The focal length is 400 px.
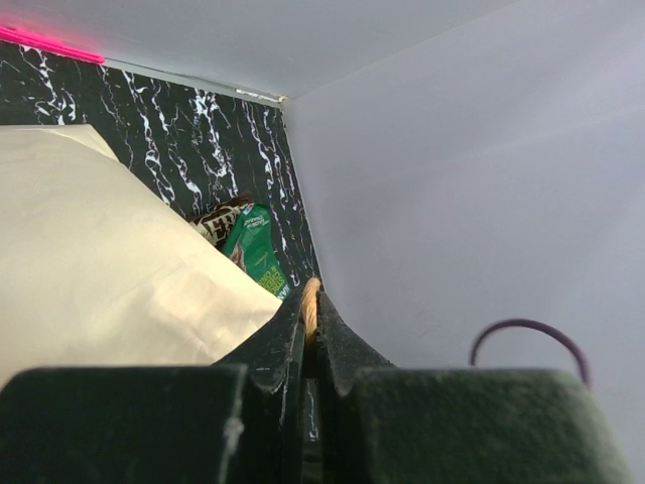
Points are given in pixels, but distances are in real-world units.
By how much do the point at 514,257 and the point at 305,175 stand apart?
48.2cm

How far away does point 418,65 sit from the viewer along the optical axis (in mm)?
792

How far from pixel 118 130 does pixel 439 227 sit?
60.2 cm

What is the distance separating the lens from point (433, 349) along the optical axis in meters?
0.85

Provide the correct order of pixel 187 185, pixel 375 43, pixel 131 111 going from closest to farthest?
1. pixel 131 111
2. pixel 187 185
3. pixel 375 43

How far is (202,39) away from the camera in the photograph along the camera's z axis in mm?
589

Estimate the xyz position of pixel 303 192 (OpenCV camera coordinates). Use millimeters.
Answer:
(-27, -123, 926)

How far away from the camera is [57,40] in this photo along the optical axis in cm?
48.3

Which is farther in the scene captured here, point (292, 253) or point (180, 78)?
point (292, 253)

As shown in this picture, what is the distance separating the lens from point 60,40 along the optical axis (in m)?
0.48

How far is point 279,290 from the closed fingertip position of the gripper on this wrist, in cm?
55.1

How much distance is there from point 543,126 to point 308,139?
488mm

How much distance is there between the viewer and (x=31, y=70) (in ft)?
1.48

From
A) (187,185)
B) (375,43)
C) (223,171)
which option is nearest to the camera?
(187,185)

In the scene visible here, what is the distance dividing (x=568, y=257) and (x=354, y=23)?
557 mm

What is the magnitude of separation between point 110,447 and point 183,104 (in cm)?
69.7

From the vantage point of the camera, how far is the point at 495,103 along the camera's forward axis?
0.73 m

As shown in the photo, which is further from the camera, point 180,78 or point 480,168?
point 480,168

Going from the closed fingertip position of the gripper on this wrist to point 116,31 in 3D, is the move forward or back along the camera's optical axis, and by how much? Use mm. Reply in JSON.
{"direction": "forward", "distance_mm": 360}

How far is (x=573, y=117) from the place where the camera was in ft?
2.20

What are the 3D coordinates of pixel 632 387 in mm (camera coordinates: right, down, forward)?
(548, 247, 673)

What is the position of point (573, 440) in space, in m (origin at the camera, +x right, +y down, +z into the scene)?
(0.019, 0.015, 0.029)

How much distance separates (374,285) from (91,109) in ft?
2.09

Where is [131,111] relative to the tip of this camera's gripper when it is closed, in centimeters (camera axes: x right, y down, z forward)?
(-26.0, -20.8, 40.8)

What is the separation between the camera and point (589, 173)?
26.26 inches

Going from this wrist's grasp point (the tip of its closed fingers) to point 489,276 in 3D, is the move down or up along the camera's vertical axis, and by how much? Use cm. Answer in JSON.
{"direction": "down", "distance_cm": 4.4}

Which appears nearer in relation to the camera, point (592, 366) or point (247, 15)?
point (247, 15)
